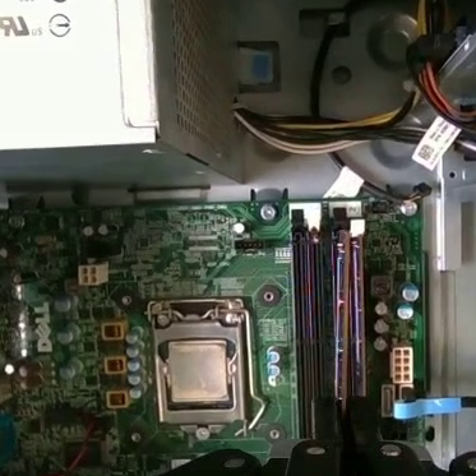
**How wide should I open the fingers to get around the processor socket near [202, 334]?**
4.9 cm.

